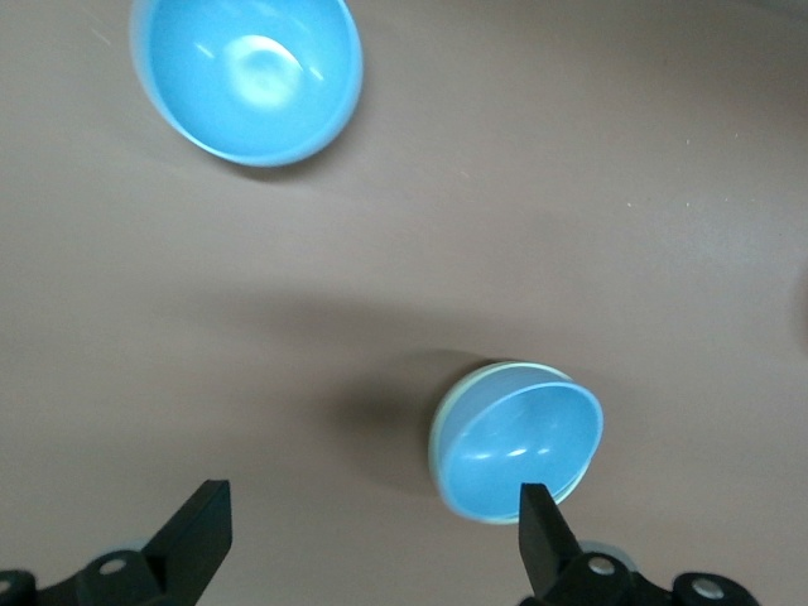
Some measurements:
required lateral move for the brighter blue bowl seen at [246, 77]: Left
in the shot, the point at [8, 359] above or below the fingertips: Above
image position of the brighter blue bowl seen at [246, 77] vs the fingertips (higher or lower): Higher
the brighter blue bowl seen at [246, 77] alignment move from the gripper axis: Left: 10.5 centimeters and up: 21.0 centimeters
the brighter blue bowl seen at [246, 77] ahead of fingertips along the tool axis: 20.2 centimeters
